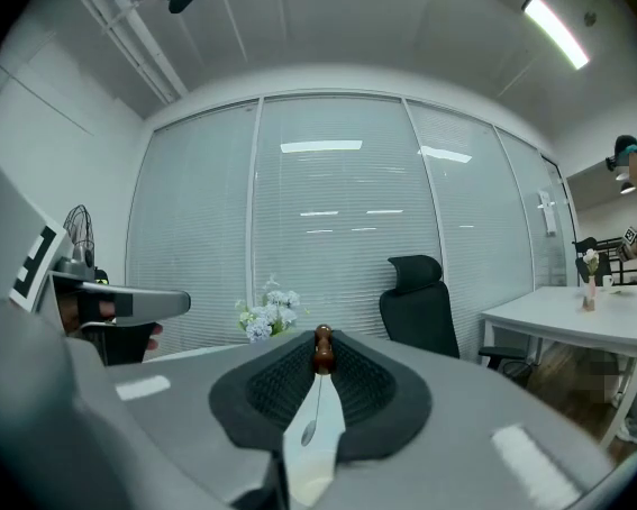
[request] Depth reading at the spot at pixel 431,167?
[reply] approximately 894 millimeters
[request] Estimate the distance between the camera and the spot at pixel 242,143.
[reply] approximately 934 millimeters
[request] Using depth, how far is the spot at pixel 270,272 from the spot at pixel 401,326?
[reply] approximately 667 millimeters
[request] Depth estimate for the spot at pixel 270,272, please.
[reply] approximately 868 millimeters
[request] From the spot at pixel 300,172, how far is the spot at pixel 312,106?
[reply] approximately 575 millimeters
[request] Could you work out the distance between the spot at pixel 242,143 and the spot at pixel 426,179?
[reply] approximately 1202 millimeters
